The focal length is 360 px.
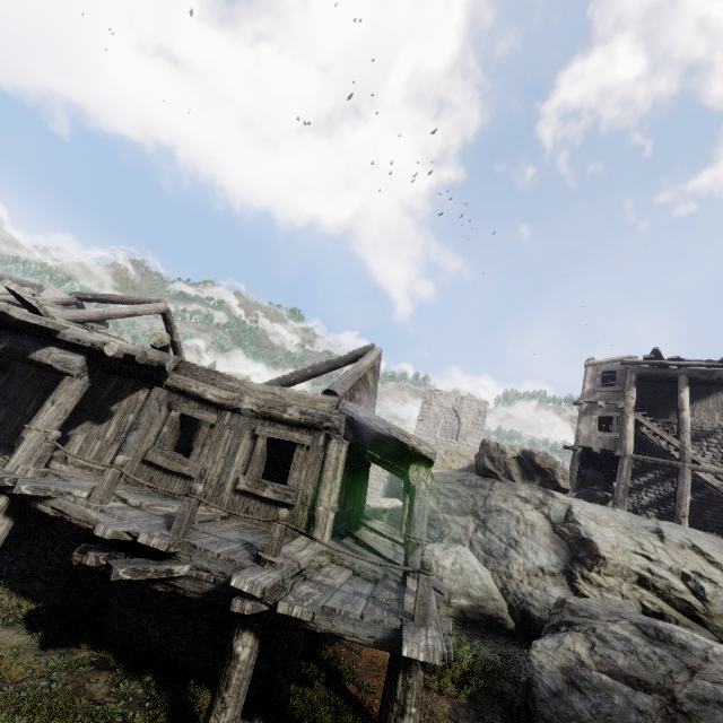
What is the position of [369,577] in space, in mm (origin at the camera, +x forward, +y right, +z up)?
(6863, 161, -4107)

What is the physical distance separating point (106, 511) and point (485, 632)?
41.7 ft

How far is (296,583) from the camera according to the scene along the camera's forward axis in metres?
5.35

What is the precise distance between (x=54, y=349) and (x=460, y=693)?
11308 mm

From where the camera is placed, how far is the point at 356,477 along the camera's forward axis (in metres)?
11.6

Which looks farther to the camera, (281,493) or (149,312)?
(149,312)

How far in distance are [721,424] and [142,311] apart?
28069mm

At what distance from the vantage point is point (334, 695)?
23.2ft

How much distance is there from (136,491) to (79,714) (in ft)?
11.0

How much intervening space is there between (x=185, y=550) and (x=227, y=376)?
443cm

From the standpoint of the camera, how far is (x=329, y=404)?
838cm

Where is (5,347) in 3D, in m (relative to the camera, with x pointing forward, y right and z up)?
(7.12, -7.02, 0.28)

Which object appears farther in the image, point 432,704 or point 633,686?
point 432,704

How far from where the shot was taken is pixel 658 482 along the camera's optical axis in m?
19.5

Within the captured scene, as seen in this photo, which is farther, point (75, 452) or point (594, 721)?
point (75, 452)

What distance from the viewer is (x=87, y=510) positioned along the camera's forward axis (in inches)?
223

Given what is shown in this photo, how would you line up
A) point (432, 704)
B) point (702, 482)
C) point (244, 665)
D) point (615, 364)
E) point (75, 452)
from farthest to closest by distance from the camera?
point (615, 364), point (702, 482), point (75, 452), point (432, 704), point (244, 665)

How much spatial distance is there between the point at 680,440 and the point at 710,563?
7113 millimetres

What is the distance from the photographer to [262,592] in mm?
4441

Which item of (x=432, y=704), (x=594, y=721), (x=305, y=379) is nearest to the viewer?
(x=594, y=721)

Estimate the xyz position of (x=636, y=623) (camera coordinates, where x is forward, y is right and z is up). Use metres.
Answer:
(7.64, 5.82, -5.53)

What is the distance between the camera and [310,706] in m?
6.43

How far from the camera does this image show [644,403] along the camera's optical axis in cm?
2150
